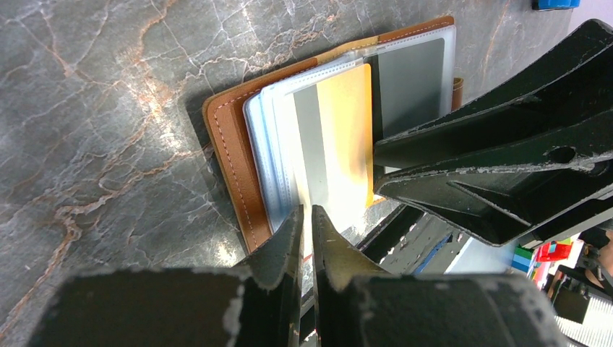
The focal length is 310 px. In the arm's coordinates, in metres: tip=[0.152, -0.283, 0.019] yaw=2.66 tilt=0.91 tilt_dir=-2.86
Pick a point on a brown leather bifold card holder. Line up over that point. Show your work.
Brown leather bifold card holder: at (230, 170)
Where the gripper would land: (289, 205)
Error right in the picture ≈ -0.035 m
Error up in the picture ≈ 0.027 m
Picture right, in the arm's axes = (cos(yaw), sin(yaw)) = (cos(2.66), sin(2.66)) = (-0.886, 0.463)
Picture up, in the arm's axes = (-sin(yaw), cos(yaw)) = (-0.463, -0.886)
Move = error right × picture right + error up × picture up = -0.035 × (-0.886, 0.463) + 0.027 × (-0.463, -0.886) = (0.019, -0.040) m
New position = tip + move = (0.152, -0.283) + (0.019, -0.040) = (0.171, -0.323) m
Distance to move = √(0.019² + (-0.040)²) = 0.044 m
Lined up before the move (within 0.02 m)? 0.044 ≥ 0.02, so no
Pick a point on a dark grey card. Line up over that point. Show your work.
Dark grey card: at (412, 79)
Where the gripper would land: (289, 205)
Error right in the picture ≈ 0.076 m
Error up in the picture ≈ 0.060 m
Picture right, in the arm's axes = (cos(yaw), sin(yaw)) = (cos(2.66), sin(2.66)) = (-0.886, 0.463)
Picture up, in the arm's axes = (-sin(yaw), cos(yaw)) = (-0.463, -0.886)
Move = error right × picture right + error up × picture up = 0.076 × (-0.886, 0.463) + 0.060 × (-0.463, -0.886) = (-0.095, -0.018) m
New position = tip + move = (0.152, -0.283) + (-0.095, -0.018) = (0.057, -0.301) m
Distance to move = √((-0.095)² + (-0.018)²) = 0.097 m
Lined up before the move (within 0.02 m)? 0.097 ≥ 0.02, so no
